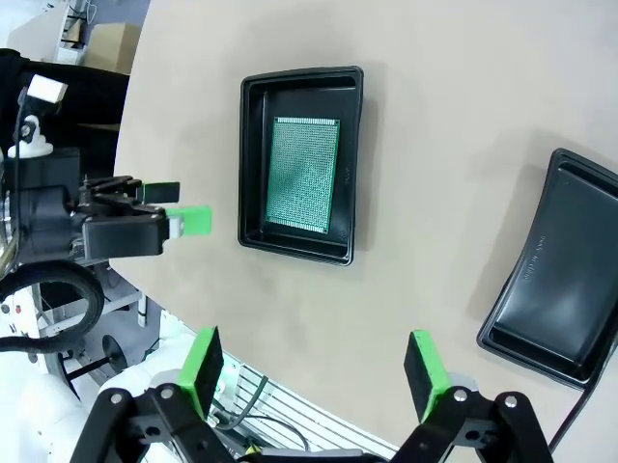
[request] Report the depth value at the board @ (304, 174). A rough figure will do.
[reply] 365 mm
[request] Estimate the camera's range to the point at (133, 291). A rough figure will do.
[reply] 1973 mm
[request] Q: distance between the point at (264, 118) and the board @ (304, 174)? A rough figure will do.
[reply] 83 mm
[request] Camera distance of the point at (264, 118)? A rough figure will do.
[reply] 374 mm
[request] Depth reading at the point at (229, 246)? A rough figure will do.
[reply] 433 mm
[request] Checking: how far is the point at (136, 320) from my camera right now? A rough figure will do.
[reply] 2081 mm
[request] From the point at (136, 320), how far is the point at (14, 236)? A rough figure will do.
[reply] 2200 mm
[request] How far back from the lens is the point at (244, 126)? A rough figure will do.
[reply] 359 mm
